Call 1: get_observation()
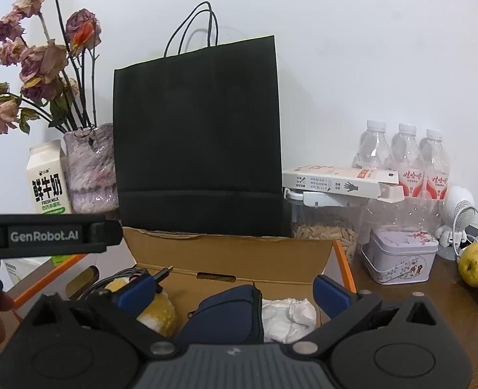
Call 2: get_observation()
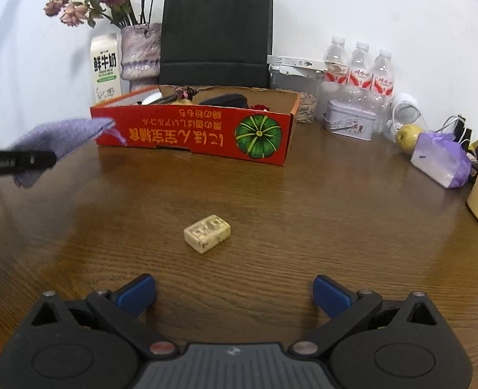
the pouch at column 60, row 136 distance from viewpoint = 0.198 meters
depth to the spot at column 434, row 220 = 0.236 meters
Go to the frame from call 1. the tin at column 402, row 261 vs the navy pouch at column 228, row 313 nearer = the navy pouch
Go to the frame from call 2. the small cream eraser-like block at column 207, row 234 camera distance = 0.181 meters
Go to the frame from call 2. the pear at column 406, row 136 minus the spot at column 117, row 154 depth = 0.064 meters
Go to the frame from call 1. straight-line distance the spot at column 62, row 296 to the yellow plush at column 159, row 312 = 0.142 meters
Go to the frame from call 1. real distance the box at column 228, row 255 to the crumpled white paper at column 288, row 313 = 0.133 meters
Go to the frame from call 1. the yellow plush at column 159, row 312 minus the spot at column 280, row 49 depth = -0.155 meters
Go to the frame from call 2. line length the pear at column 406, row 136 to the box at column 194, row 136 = 0.412 meters
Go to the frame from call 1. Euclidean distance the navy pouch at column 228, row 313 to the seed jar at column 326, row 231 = 0.197 meters
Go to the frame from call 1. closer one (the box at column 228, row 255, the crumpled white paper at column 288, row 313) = the crumpled white paper
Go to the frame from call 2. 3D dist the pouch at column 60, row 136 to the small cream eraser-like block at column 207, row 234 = 0.186 meters
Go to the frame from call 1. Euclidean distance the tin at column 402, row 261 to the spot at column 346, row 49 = 0.349 meters
